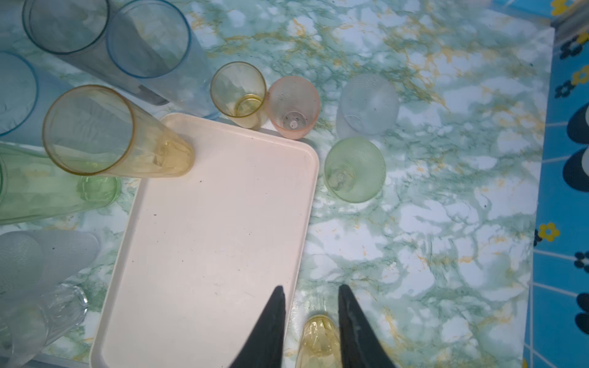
(1) Say whether the arm needs to shift left or right to align with the frosted blue tumbler at (172, 81).
Solution: left
(2) What's the left-right separation from the fingertips to the frosted green tumbler at (354, 161) (centimetres)? Count right as positive.
Solution: 5.6
(3) How far is the frosted green tumbler at (354, 161) in front of your fingers, counting only the gripper's forward direction (centimetres)?
Solution: 17.3
(4) From the fingertips, how far forward (along the gripper axis) is the frosted blue tumbler at (172, 81) (centimetres)?
Solution: 18.1
(5) Estimate the vertical offset, in the gripper's frame, from the end-effector axis to the frosted blue tumbler at (172, 81). Give it in centimetres. Use signs: + is up.
Solution: 7.6
